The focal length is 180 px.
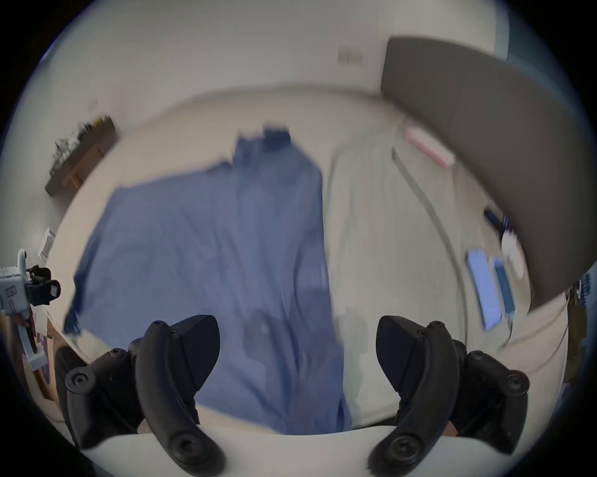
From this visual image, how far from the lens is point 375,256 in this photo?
0.266m

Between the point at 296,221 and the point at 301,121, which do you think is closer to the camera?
the point at 296,221

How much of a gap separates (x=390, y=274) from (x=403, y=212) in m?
0.144

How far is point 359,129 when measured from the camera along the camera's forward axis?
20.08 inches

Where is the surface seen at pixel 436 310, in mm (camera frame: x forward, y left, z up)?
(213, -223, -115)

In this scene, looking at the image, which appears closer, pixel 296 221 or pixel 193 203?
pixel 296 221

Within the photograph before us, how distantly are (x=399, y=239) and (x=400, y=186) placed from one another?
155 millimetres

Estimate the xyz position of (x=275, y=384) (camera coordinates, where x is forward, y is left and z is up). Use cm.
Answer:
(17.3, 2.9, -18.6)

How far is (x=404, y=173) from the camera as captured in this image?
0.387 meters

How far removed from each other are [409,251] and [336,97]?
0.949 metres

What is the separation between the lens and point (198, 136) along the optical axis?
506 millimetres

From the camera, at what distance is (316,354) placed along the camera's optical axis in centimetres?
19.6

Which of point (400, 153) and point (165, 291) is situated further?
point (400, 153)

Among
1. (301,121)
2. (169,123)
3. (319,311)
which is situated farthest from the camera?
(169,123)

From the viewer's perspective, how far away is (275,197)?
0.327 m

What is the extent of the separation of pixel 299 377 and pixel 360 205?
11.98 inches

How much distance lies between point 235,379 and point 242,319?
0.087m

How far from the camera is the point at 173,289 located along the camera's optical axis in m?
0.232

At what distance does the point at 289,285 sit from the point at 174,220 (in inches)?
10.66

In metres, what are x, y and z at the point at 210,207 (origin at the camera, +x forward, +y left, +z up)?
(0.319, 0.176, 0.063)

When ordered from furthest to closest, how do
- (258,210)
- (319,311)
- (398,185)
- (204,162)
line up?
(204,162)
(398,185)
(258,210)
(319,311)

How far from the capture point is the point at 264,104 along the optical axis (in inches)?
25.94

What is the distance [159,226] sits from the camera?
29.7cm
